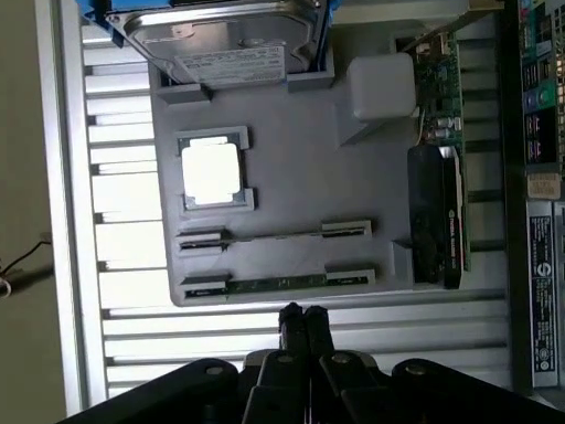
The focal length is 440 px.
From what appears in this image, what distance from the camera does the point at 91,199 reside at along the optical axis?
0.349m

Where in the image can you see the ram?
(277,284)

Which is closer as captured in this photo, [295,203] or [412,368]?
[412,368]

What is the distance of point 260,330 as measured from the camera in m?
0.352

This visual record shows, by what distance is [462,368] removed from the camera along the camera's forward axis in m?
0.350

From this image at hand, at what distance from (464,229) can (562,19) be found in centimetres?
14.7

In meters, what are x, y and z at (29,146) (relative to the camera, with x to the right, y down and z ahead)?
(-0.687, -0.178, 1.149)

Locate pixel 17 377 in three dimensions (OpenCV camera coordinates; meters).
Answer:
(-0.736, 0.458, 1.183)

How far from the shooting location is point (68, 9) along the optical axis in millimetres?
342

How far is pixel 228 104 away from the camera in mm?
334

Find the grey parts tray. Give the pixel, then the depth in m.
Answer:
(360, 203), 0.335 m

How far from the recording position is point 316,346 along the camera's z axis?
0.129 meters

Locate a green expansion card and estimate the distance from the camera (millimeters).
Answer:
(437,187), 269 millimeters

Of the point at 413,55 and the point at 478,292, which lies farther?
the point at 478,292

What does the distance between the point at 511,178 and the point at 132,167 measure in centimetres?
29.5

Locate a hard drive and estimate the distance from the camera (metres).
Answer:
(222, 38), 0.216 metres

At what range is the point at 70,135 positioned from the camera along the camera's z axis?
0.349 metres

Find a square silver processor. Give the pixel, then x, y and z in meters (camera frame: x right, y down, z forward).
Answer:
(213,169), at (-0.052, -0.032, 0.323)

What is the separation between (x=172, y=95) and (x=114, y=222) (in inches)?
4.63

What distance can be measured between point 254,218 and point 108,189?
0.400ft

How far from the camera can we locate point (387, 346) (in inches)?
13.81

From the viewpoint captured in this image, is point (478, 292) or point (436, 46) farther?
point (478, 292)
